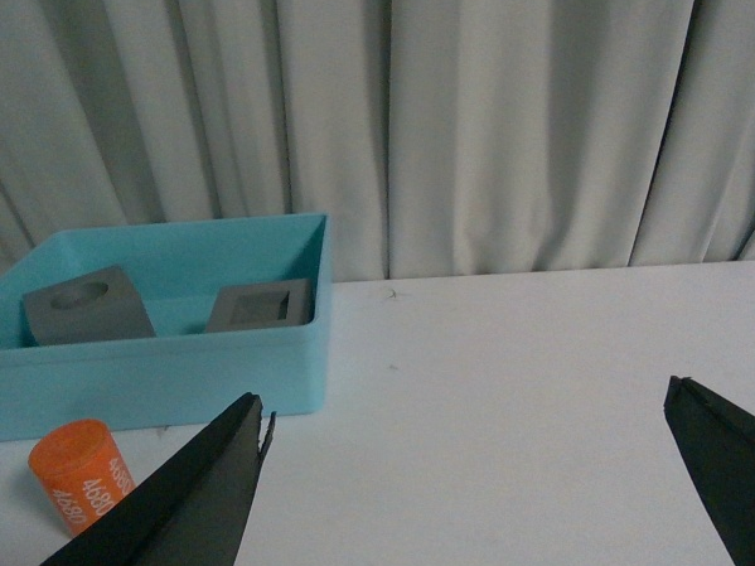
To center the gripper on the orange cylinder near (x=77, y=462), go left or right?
left
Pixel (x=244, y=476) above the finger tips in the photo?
no
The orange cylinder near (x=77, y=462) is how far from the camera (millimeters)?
324
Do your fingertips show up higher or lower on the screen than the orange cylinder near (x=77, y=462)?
higher
